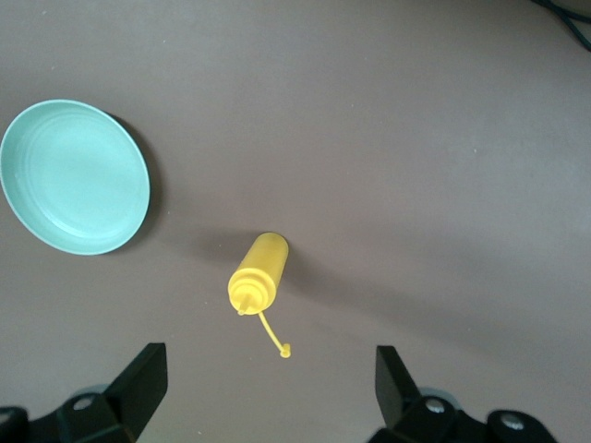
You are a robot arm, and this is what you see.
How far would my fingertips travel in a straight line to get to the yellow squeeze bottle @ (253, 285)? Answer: 0.176 m
